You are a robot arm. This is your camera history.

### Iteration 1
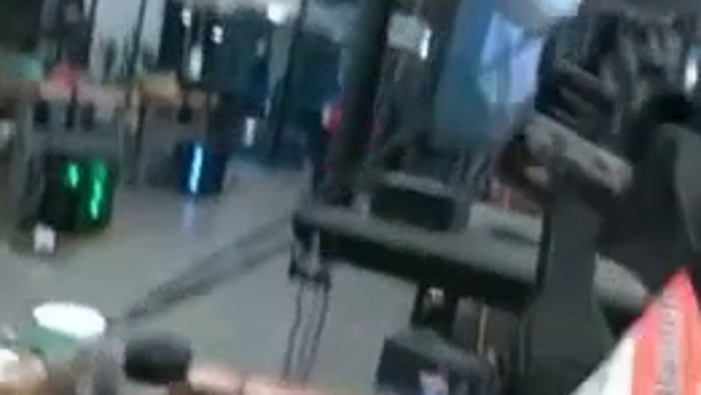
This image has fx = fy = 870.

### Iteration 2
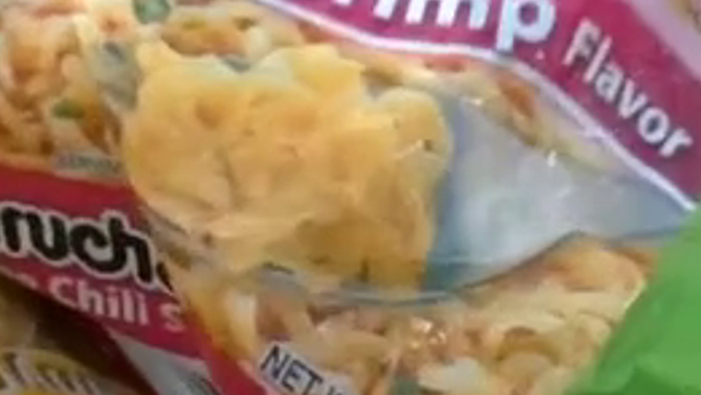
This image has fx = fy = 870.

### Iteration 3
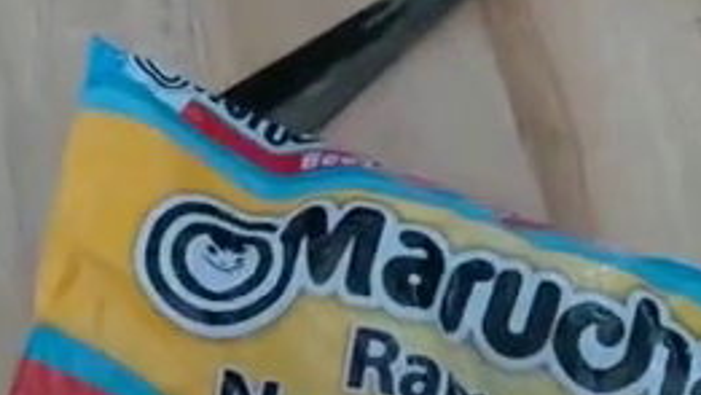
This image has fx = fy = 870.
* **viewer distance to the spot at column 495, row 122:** 0.17 metres
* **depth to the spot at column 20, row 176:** 0.17 metres
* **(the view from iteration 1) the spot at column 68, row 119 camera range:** 5.03 metres
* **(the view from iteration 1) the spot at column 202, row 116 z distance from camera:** 5.21 metres
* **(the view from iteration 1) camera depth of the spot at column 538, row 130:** 0.38 metres
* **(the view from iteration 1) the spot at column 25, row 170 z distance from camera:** 4.56 metres
